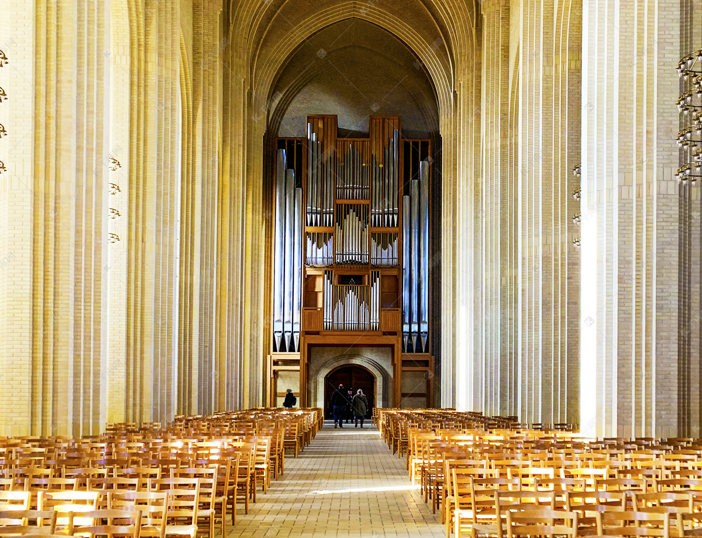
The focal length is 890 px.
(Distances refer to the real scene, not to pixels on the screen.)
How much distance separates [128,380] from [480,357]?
1315 cm

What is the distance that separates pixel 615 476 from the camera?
794cm

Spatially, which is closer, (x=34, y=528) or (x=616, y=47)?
(x=34, y=528)

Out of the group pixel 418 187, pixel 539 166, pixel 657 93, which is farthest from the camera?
pixel 418 187

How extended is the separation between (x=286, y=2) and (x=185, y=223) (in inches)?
598

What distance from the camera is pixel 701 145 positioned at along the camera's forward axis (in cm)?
1230

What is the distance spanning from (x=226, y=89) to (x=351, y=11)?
31.8 ft

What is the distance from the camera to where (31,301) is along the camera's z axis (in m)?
13.1

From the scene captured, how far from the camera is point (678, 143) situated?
11516 mm

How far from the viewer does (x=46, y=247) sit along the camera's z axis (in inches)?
531

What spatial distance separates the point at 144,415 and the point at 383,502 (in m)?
9.18

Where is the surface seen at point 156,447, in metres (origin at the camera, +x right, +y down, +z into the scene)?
(-2.29, 2.10, 10.41)

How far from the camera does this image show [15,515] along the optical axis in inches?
190

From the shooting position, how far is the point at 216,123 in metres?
27.9

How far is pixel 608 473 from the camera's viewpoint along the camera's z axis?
7.75m

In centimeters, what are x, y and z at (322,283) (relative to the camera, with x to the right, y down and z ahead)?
(-131, 67, 4009)

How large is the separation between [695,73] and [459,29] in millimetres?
23618

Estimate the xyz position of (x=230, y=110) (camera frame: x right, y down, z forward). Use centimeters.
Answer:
(-433, -570, 3192)

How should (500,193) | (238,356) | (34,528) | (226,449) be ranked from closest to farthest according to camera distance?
(34,528) < (226,449) < (500,193) < (238,356)

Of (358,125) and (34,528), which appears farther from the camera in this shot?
(358,125)

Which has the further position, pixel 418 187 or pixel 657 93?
pixel 418 187

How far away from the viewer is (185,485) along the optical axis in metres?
8.45

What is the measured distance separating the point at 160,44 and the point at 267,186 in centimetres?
2022
